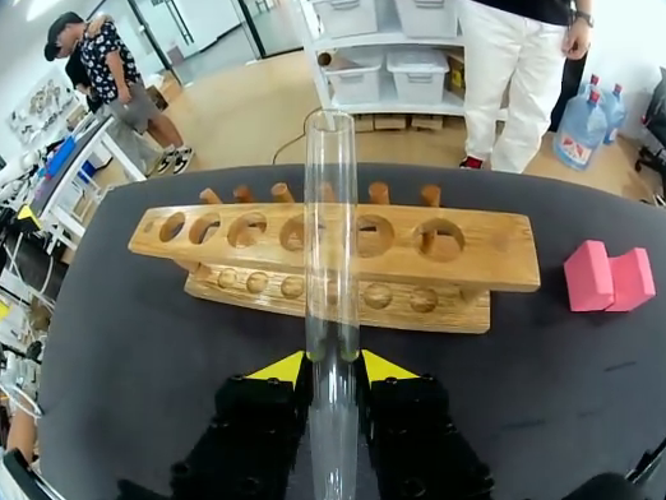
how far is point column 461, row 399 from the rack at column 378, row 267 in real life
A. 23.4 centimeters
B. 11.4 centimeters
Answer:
B. 11.4 centimeters
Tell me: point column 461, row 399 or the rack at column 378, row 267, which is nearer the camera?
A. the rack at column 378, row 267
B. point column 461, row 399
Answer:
A. the rack at column 378, row 267
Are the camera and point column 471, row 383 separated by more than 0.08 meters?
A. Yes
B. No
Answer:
A. Yes
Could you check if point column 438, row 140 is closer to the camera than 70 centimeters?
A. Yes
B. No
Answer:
B. No
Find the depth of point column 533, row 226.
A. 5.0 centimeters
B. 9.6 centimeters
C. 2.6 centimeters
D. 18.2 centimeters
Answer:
D. 18.2 centimeters
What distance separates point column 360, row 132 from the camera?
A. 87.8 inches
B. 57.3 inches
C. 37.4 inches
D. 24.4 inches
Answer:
B. 57.3 inches
